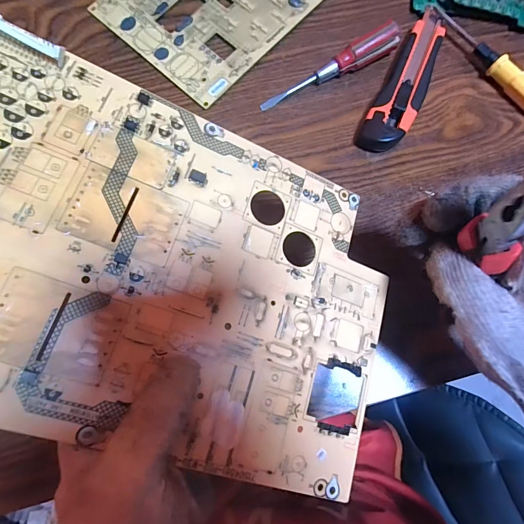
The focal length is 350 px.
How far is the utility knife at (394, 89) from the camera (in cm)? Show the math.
Opposite edges: (436, 13), (364, 150)
True size across the line of sight ≈ 14.5 cm
Size in the image = √((436 − 364)² + (150 − 13)²) = 155 px
Depth = focal length × true size / size in the image = 350 × 14.5 / 155 = 32.7 cm
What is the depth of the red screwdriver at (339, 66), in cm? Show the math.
Opposite edges: (260, 109), (401, 31)
True size across the line of sight ≈ 15.0 cm
Size in the image = √((401 − 260)² + (109 − 31)²) = 161 px
Depth = focal length × true size / size in the image = 350 × 15.0 / 161 = 32.6 cm
